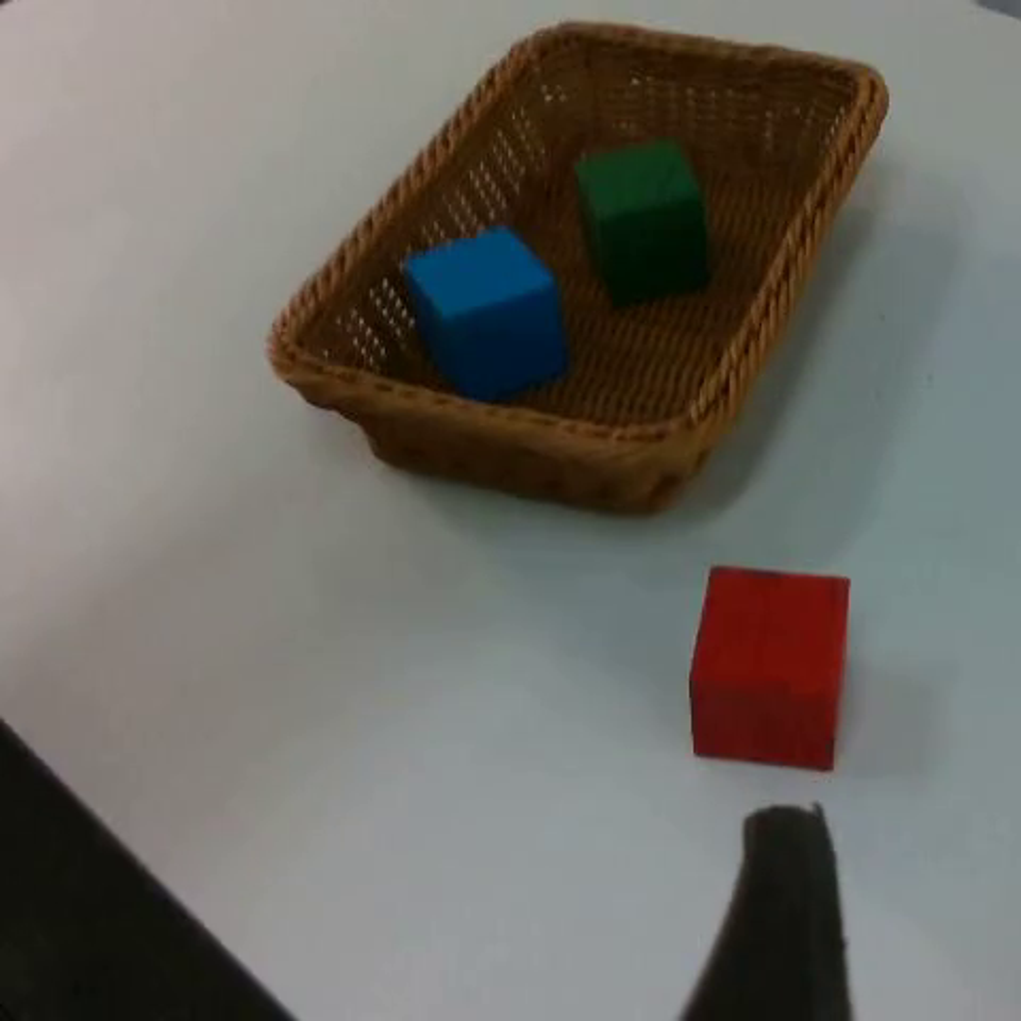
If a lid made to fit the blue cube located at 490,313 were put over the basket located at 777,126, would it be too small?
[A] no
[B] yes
B
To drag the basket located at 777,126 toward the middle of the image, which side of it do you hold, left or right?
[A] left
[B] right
A
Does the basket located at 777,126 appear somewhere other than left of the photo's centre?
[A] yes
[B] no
A
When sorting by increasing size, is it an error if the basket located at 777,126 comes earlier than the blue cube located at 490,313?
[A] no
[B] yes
B
